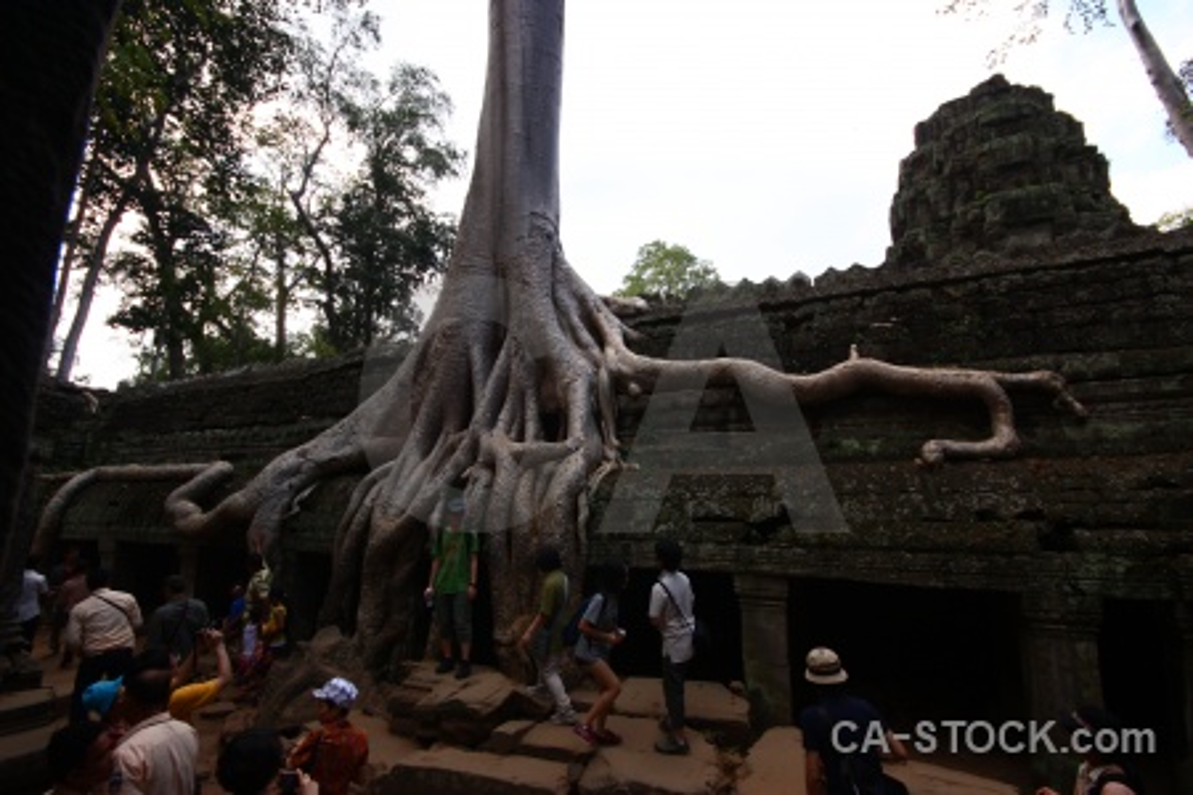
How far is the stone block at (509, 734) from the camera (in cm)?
337.9
